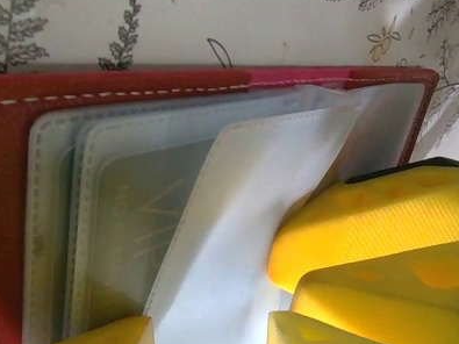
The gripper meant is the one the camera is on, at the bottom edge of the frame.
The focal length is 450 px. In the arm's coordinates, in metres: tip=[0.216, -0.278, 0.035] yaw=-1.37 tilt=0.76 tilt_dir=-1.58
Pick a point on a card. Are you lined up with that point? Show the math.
Card: at (129, 228)
Spot straight below the gripper: (172, 301)
Error right in the image: about -0.008 m
Error up in the image: about 0.027 m
Image right, in the arm's axes = (cos(yaw), sin(yaw)) = (cos(-1.37), sin(-1.37)) = (0.199, -0.980)
Image up, in the arm's axes = (-sin(yaw), cos(yaw)) = (0.980, 0.199)
Move = error right * image right + error up * image up = -0.008 * (0.199, -0.980) + 0.027 * (0.980, 0.199) = (0.025, 0.013) m
Goal = tip + move = (0.216, -0.278) + (0.025, 0.013) = (0.241, -0.265) m
Length of the move = sqrt(0.025^2 + 0.013^2) = 0.028 m
Lined up (within 0.02 m)? 0.028 >= 0.02, so no
